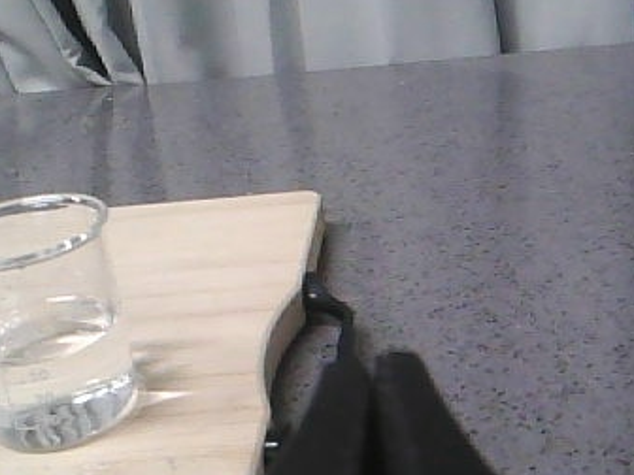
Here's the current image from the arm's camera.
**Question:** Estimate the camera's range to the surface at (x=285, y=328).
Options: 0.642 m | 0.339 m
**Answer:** 0.339 m

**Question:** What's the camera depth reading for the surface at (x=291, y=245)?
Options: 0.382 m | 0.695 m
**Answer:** 0.382 m

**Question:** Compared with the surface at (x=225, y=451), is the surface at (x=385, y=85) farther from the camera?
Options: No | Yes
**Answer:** Yes

